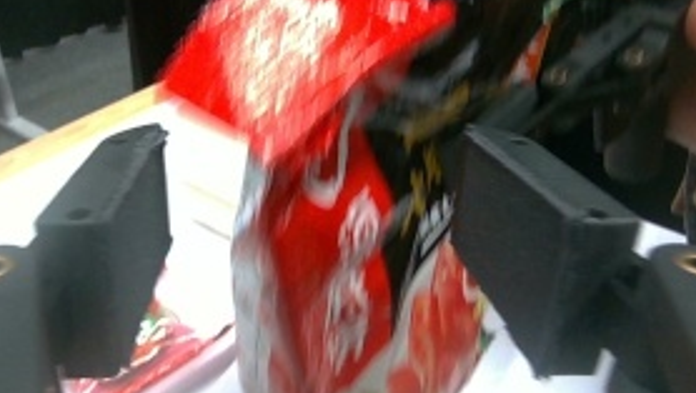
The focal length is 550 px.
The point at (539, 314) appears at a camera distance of 0.087 m.
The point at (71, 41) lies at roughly 2.313 m from the camera.
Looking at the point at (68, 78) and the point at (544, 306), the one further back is the point at (68, 78).
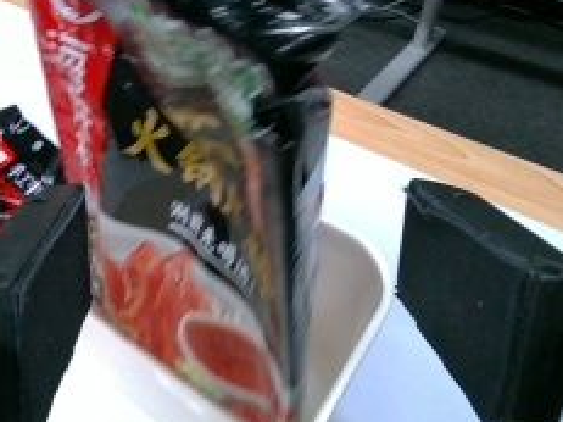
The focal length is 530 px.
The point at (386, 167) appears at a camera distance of 0.351 m.
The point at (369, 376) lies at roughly 0.263 m from the camera.
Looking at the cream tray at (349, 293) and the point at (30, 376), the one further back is the cream tray at (349, 293).
